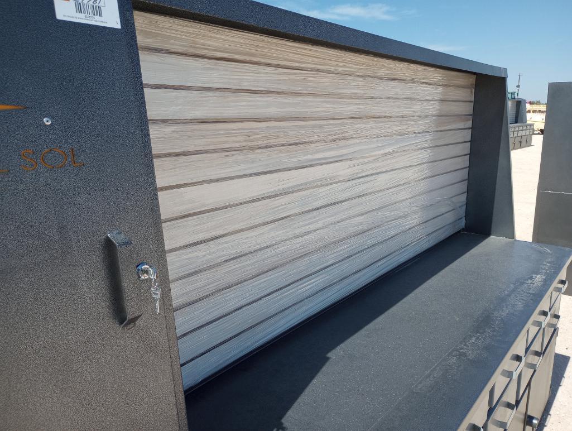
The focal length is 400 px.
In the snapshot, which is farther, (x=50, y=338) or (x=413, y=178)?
(x=413, y=178)

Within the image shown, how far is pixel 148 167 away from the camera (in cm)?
106

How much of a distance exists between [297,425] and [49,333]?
1112 mm

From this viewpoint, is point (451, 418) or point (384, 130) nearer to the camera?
point (451, 418)

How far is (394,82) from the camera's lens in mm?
2879

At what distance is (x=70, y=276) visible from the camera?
0.95m

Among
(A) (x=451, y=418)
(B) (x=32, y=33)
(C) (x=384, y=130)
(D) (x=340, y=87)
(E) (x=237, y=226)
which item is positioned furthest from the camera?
(C) (x=384, y=130)

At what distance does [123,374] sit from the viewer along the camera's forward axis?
1092 millimetres

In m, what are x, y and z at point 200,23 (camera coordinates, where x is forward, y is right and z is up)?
(1.63, -0.35, 0.78)

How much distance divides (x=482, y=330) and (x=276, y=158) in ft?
5.14

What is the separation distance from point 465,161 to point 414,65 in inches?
57.4

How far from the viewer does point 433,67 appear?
10.8ft

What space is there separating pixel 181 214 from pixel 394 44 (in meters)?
1.61

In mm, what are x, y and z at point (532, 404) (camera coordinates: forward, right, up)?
(2967, 1826, -1399)

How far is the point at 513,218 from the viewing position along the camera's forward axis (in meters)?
3.90

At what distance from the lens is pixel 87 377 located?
3.34 ft

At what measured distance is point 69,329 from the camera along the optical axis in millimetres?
970

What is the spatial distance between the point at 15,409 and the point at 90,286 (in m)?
0.30

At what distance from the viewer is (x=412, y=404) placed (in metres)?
1.74

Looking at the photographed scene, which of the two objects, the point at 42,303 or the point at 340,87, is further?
the point at 340,87

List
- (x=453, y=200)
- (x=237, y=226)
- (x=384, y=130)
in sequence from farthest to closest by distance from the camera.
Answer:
(x=453, y=200)
(x=384, y=130)
(x=237, y=226)

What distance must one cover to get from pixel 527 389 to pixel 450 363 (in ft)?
3.97

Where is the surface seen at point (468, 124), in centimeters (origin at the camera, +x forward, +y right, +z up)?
(398, 181, 91)
